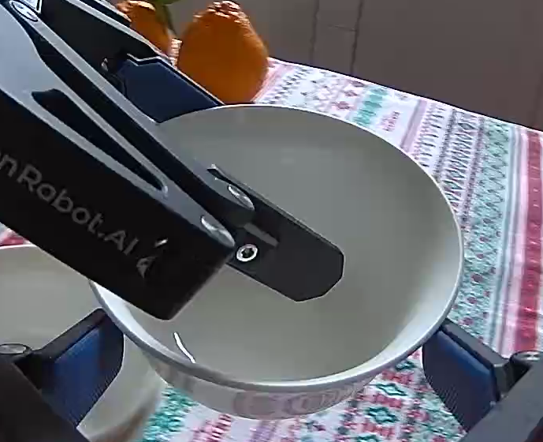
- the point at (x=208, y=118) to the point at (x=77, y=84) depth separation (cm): 8.7
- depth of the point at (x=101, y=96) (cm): 10.4
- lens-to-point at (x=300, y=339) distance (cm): 17.5
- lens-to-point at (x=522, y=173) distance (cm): 47.0
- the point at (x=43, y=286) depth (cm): 25.4
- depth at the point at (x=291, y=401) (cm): 12.4
